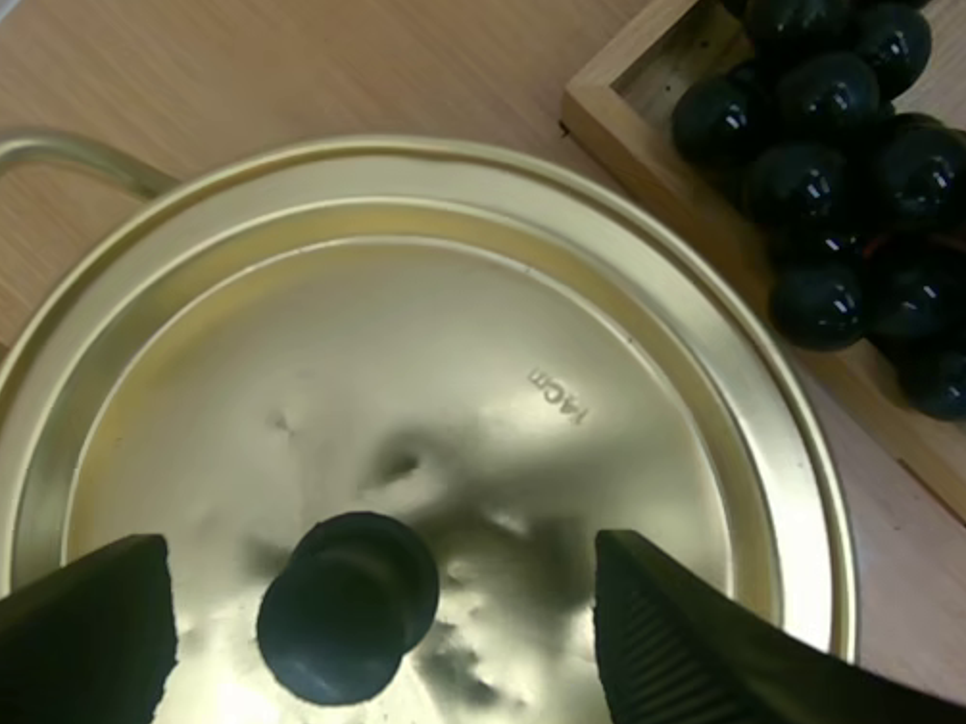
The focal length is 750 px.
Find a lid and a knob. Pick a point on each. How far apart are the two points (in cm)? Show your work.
Lid: at (448, 375), depth ≈ 14.3 cm
Knob: at (346, 607), depth ≈ 11.3 cm
Offset across the image ≈ 3.8 cm
Depth offset = 14.3 - 11.3 = 3.0 cm
Total distance = sqrt(offset across the image^2 + depth offset^2) = sqrt(3.8^2 + 3.0^2) = 4.8 cm
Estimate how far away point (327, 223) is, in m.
0.147
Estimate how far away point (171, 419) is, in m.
0.151
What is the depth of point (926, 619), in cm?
19.8
